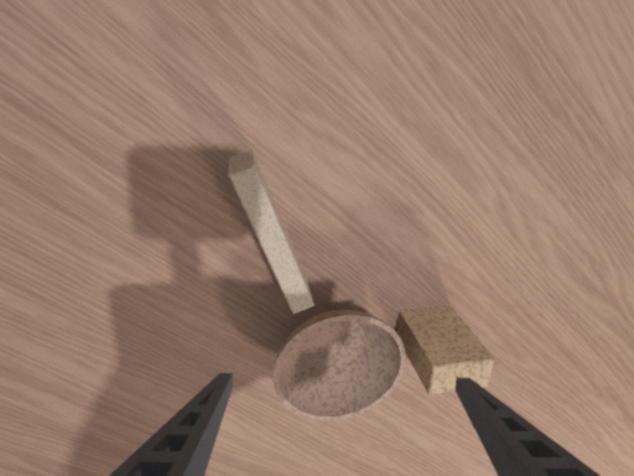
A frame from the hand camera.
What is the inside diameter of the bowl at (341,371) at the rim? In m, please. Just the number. 0.07
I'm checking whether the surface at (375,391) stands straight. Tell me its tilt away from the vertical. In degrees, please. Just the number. 21
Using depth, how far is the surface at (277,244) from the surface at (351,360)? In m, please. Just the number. 0.12
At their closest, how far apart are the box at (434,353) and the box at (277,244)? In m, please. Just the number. 0.07
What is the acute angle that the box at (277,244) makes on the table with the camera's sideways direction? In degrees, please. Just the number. 71
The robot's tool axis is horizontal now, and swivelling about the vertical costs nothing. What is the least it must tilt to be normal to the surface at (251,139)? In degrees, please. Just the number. 90
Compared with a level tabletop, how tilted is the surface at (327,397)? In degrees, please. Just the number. 58
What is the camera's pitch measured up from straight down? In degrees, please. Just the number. 27
